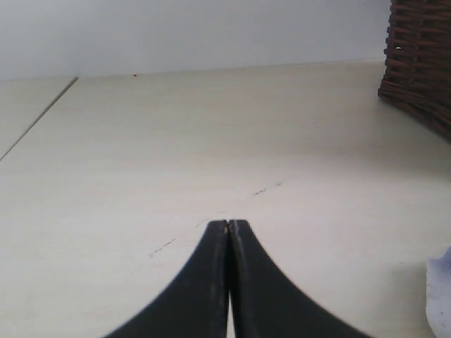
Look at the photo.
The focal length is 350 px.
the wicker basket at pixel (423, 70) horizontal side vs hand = right
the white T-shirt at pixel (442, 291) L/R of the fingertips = right
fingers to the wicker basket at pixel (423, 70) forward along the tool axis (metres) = 0.332
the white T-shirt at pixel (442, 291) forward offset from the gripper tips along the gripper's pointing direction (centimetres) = 10.9
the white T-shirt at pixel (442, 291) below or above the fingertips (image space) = below
